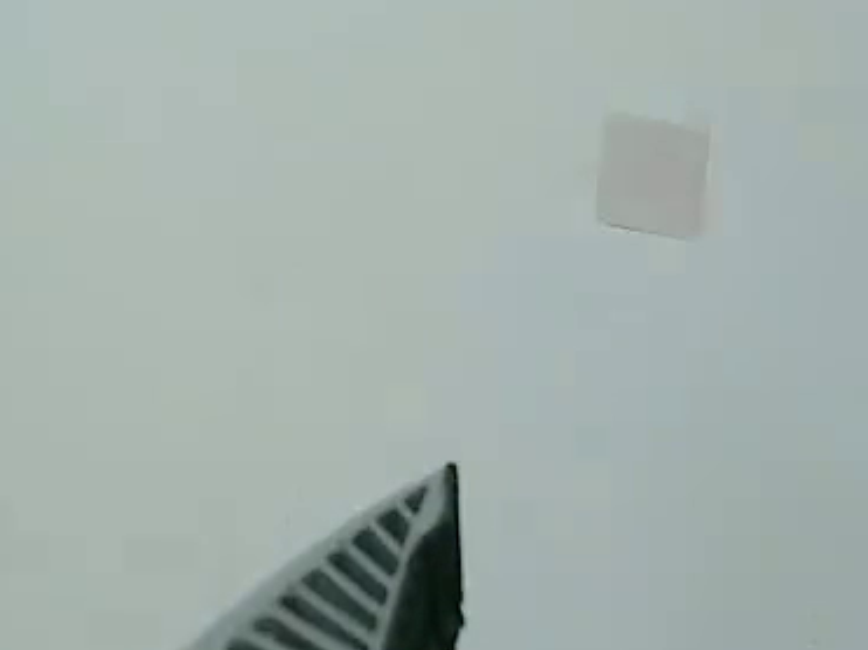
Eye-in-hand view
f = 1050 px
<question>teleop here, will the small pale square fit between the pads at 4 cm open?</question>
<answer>No</answer>
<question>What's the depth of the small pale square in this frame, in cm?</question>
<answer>About 53.0 cm</answer>
